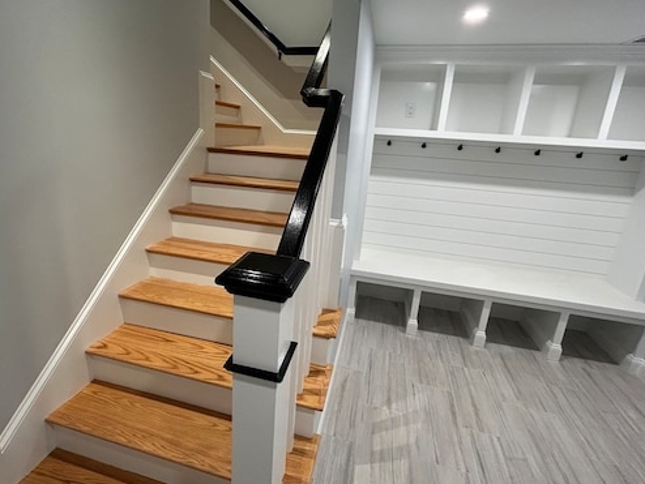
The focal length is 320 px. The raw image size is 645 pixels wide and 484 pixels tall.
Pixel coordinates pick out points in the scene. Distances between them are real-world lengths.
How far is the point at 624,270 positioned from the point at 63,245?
373cm

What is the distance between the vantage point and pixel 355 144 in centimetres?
190

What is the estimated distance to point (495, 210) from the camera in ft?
9.67

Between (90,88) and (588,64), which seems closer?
(90,88)

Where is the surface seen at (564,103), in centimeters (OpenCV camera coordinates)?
(188, -110, 265)

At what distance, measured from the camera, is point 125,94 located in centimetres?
137

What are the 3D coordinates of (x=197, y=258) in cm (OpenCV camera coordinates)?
(-66, 8, 162)

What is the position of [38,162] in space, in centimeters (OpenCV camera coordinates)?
(-99, -28, 101)

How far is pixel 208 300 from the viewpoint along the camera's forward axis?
5.02ft

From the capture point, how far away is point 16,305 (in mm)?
1006

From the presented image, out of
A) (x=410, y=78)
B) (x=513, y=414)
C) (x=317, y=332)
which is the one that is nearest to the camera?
(x=317, y=332)

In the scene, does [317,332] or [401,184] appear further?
[401,184]

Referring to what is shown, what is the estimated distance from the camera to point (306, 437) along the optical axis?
1349 millimetres

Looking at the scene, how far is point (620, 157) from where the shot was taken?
8.83 ft

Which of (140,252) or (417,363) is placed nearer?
(140,252)

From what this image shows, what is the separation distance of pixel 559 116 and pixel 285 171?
89.0 inches

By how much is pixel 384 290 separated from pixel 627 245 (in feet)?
6.33

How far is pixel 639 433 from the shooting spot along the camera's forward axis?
211cm

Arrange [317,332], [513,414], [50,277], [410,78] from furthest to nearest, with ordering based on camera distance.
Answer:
[410,78]
[513,414]
[317,332]
[50,277]

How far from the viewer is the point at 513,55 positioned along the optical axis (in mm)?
2333

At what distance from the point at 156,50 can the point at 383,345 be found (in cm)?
251

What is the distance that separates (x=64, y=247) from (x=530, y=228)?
10.8 ft

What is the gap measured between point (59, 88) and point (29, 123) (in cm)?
19
